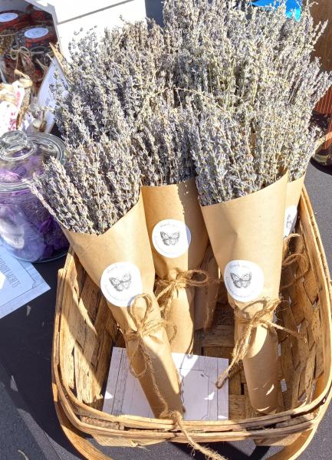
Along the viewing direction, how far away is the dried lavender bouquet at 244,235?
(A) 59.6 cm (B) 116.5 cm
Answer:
A
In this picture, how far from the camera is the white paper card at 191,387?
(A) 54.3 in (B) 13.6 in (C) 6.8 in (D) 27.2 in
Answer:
D
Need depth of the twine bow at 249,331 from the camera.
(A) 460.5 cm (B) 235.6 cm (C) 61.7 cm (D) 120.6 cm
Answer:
C
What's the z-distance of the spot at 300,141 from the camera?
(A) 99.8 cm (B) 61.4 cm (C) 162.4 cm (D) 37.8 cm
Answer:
B
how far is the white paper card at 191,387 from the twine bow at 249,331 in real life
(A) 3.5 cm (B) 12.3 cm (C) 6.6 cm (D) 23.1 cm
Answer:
B
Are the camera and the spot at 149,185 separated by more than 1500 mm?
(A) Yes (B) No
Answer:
B
